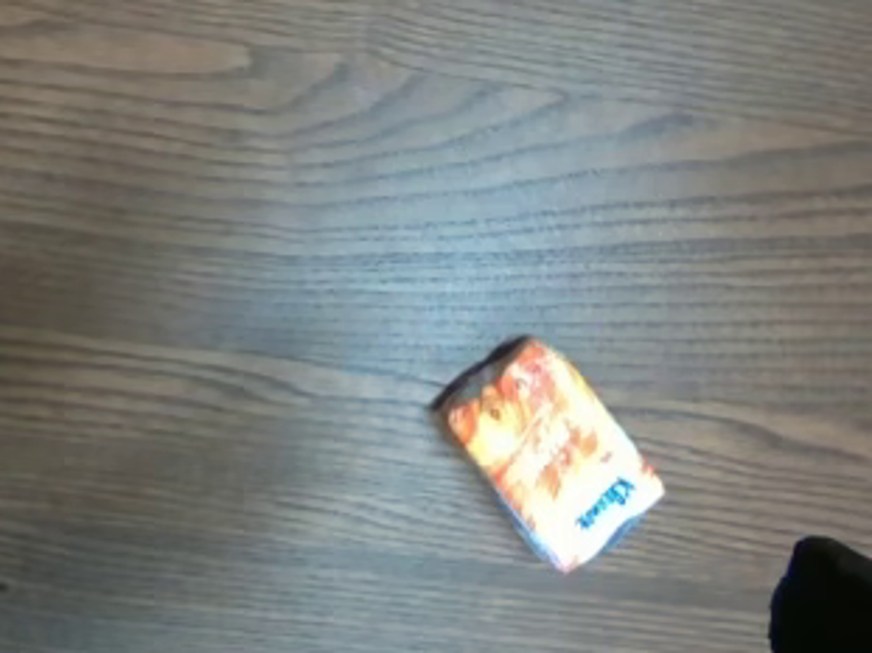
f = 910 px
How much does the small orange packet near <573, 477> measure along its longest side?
Approx. 82 millimeters

